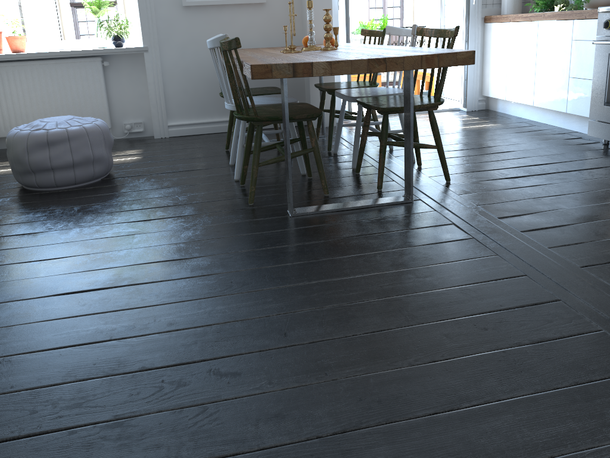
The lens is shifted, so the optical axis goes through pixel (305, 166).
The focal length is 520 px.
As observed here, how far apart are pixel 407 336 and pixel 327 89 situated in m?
2.35

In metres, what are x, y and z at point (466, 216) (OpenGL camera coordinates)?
(0.72, -0.22, -2.34)

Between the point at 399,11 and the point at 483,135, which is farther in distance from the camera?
the point at 399,11

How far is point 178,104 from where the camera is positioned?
449 cm

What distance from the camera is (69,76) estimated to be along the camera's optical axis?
14.0 feet

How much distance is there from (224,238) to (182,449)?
1.17 metres

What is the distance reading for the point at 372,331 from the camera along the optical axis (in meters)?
1.51

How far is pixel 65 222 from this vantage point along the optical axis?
8.32 feet

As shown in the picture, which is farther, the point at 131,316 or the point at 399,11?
the point at 399,11

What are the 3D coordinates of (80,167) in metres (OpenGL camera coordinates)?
(-1.33, -0.01, -3.12)

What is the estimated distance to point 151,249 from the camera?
2.16 metres

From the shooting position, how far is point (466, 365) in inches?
52.6

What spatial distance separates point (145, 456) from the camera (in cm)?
110

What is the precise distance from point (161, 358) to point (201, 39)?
340 cm

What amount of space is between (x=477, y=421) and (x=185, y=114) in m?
3.79

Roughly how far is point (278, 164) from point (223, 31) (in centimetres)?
158

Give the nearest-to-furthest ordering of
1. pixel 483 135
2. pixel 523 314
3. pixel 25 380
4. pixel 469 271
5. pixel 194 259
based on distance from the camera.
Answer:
1. pixel 25 380
2. pixel 523 314
3. pixel 469 271
4. pixel 194 259
5. pixel 483 135

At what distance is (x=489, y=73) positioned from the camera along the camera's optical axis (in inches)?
193

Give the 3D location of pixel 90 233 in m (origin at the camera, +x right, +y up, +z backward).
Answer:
(-0.97, -0.30, -2.38)

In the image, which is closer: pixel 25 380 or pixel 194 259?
pixel 25 380

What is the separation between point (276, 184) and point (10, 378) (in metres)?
1.78

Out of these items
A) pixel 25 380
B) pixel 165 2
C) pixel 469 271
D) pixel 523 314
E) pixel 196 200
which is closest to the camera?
pixel 25 380

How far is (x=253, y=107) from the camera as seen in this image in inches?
101
